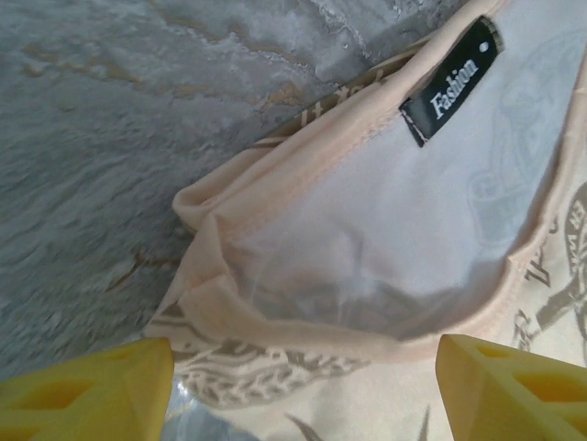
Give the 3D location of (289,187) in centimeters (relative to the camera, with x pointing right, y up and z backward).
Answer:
(-0.2, 0.9, -9.9)

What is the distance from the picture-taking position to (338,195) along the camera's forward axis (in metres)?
0.11

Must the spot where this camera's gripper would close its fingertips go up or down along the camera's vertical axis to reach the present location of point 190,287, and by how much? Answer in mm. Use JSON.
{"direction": "up", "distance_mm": 19}

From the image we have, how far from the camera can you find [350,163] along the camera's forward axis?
4.14 inches

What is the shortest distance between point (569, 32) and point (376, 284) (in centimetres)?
13.0

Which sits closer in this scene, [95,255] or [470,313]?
[95,255]

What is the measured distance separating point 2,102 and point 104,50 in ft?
0.08

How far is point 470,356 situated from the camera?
76 millimetres

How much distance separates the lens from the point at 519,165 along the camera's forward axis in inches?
5.28

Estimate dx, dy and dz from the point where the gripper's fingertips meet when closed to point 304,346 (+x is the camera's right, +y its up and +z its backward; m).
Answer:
(0.000, 0.000, -0.008)

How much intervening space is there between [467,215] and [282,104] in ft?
0.24

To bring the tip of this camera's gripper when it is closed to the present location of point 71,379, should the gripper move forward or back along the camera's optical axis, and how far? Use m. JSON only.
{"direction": "back", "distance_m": 0.022}

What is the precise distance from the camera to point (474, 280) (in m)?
0.12

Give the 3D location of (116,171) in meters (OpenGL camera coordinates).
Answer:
(-0.046, 0.013, -0.091)

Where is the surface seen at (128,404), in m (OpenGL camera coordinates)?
(-0.034, -0.037, -0.072)

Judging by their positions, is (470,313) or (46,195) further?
(470,313)

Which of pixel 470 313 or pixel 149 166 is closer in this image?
pixel 149 166

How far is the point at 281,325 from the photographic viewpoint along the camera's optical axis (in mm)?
97

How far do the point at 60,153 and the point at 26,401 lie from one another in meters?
0.05

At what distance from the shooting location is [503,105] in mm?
129

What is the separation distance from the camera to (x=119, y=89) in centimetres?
8.8

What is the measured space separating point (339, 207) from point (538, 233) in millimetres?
85

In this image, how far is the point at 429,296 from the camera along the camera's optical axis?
0.12 metres

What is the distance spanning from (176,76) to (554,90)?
0.468ft

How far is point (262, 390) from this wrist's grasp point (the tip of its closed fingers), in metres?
0.02
